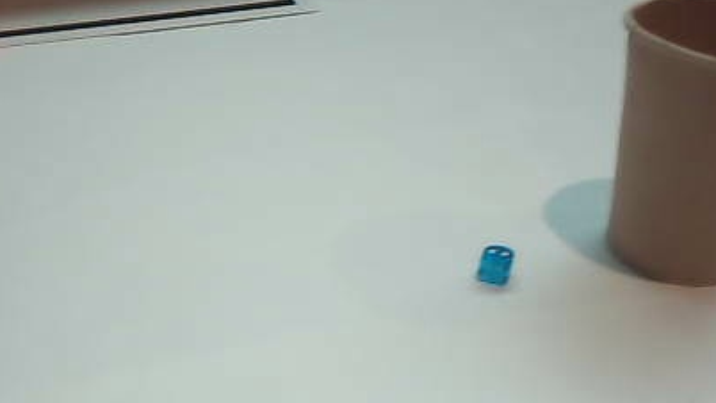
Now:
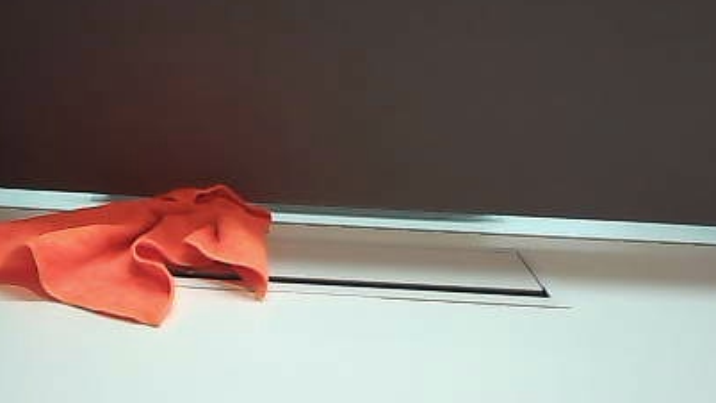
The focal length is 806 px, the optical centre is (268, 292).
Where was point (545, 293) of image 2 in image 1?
[292, 1]
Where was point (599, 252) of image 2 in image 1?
out of view
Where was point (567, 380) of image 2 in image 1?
[310, 81]
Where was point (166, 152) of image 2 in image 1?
out of view
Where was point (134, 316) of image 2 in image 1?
out of view
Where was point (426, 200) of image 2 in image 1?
out of view
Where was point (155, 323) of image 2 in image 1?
out of view
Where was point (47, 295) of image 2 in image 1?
out of view
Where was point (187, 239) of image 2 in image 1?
out of view
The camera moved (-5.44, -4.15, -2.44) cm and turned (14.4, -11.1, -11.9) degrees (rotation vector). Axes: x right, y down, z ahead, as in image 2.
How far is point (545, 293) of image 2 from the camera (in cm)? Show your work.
Match in image 1: (292, 1)
Lens distortion: small
With the camera's turn undone = (292, 1) rotated by (-14.4, 11.1, 11.9) degrees = (483, 236)
Shift in x = 483 − 545 = -62 px
Pixels from centre = 483 − 268 = 215 px
Depth = (focal length × move right − pixels from centre × move ahead) / shift = (806 × (-5.44) − 215 × (-2.44)) / (-62) = (-4384.64 − (-524.6)) / (-62) = -3860.04 / (-62) = 62.3 cm
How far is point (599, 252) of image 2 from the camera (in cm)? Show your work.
Match in image 1: out of view, so can't triangulate
Depth ≈ 71.1 cm
